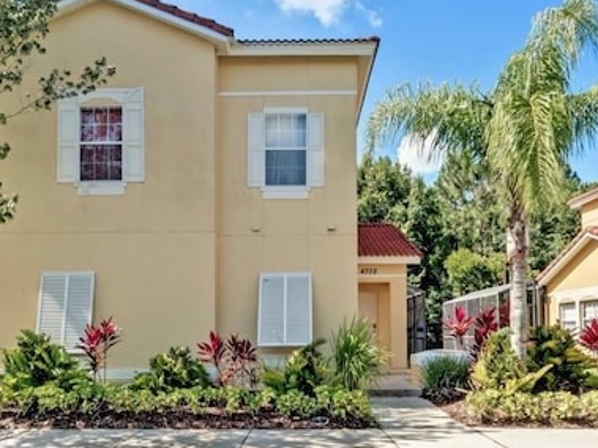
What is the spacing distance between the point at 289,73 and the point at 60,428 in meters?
7.92

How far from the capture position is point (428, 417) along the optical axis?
10690 mm

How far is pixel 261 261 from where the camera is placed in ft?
42.3

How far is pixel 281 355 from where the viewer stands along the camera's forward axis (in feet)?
41.0

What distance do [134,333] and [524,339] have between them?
23.2ft

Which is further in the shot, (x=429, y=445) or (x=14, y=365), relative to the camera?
(x=14, y=365)

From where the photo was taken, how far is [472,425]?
10.1 m

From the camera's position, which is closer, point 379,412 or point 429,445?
point 429,445

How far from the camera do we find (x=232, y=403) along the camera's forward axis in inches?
395

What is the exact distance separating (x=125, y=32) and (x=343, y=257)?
626cm

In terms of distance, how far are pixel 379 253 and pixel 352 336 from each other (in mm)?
4395

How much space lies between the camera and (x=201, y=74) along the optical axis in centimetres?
1263

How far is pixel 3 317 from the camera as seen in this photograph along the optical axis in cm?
1217

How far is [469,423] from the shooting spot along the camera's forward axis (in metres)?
10.2

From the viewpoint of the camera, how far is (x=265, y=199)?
510 inches

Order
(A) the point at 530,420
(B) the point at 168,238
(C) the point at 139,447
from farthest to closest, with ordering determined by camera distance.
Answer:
1. (B) the point at 168,238
2. (A) the point at 530,420
3. (C) the point at 139,447

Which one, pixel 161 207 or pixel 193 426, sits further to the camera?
pixel 161 207

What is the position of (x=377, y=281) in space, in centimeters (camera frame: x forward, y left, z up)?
(1558, -186, -138)

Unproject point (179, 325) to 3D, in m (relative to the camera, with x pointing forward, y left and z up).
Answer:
(12.21, 2.31, -1.95)

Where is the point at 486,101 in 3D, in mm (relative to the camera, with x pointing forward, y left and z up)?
(12252, -3472, 2277)

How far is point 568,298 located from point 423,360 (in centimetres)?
1172

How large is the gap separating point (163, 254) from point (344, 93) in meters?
4.85

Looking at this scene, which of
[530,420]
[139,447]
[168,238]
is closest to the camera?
[139,447]
